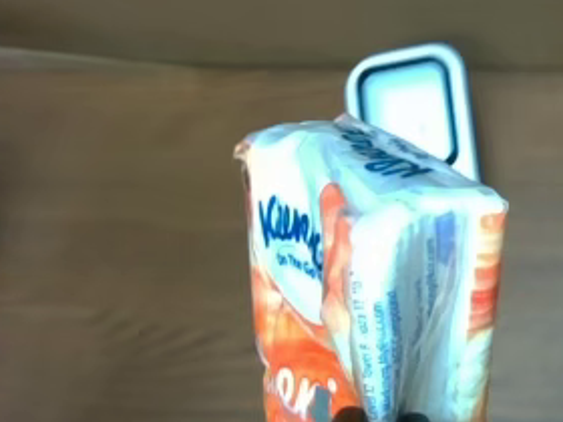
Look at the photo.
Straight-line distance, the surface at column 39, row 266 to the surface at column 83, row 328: 10 cm.
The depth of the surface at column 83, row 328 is 63 cm.
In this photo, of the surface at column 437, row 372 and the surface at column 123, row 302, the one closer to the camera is the surface at column 437, row 372.
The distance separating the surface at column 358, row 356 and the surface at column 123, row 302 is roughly 56 cm.
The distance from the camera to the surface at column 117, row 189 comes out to 68 cm.
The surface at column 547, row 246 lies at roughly 46 cm from the camera.
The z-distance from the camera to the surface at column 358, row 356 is 9 cm.
